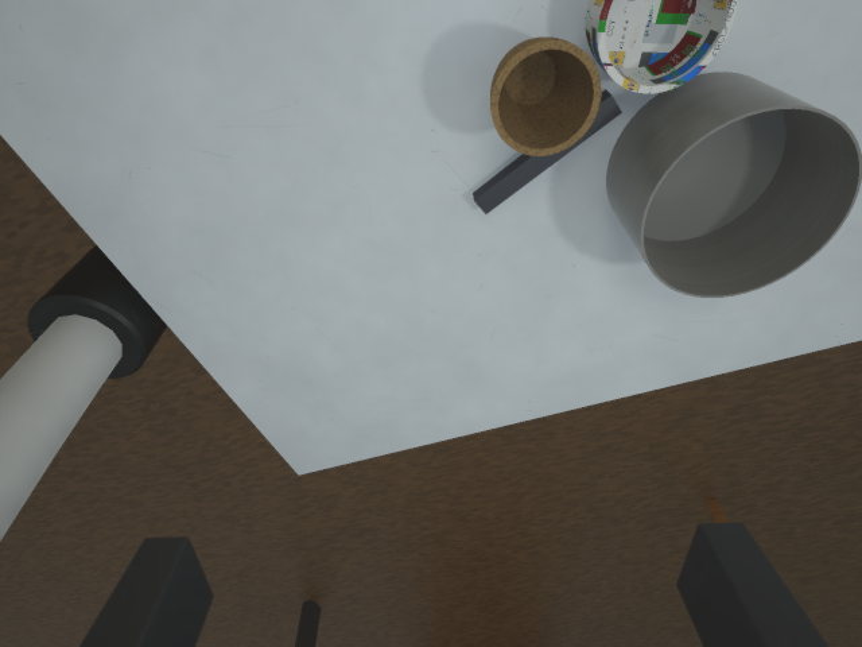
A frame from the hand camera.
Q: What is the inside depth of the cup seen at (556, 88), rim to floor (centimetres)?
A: about 5 centimetres
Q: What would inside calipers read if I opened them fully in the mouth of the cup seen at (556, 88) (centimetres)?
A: about 5 centimetres
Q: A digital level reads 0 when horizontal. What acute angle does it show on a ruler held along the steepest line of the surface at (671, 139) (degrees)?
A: about 90 deg
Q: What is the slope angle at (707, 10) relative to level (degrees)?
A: about 86 deg
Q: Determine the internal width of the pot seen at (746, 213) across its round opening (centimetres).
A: about 11 centimetres
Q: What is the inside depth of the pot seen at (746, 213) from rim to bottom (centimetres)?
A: about 7 centimetres
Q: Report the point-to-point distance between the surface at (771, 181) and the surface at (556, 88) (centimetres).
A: about 17 centimetres
